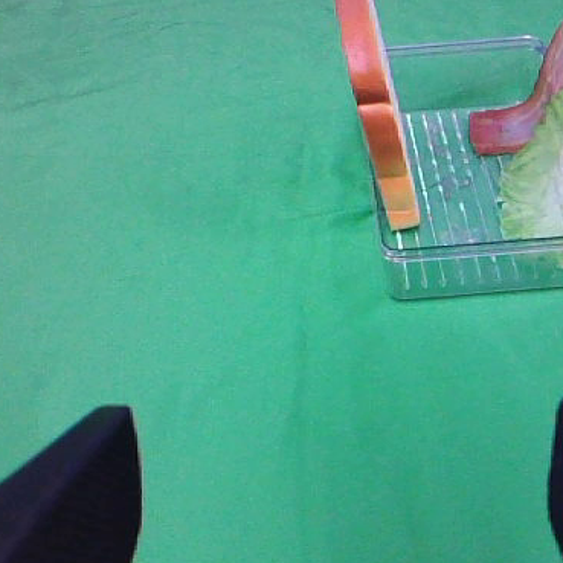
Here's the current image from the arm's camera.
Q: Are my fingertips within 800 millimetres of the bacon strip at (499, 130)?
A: Yes.
